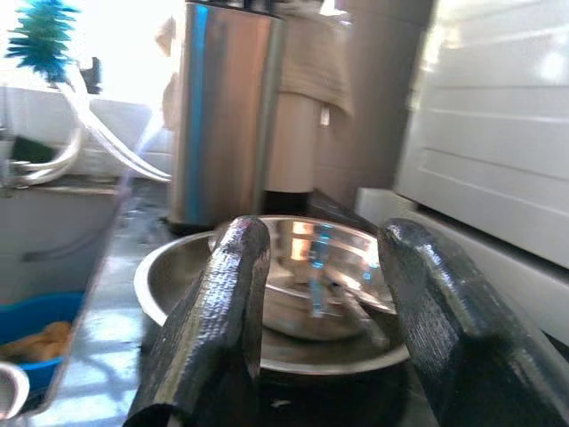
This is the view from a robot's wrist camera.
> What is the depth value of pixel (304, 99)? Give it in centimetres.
It's 49.3 cm away.
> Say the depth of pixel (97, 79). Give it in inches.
Maybe 21.6 in.
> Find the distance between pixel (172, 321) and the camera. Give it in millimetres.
Roughly 61 mm from the viewpoint.
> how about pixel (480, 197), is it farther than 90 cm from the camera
No.
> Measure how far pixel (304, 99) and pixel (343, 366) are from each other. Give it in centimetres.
Approximately 39.4 cm.
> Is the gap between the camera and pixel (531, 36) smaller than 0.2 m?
No.
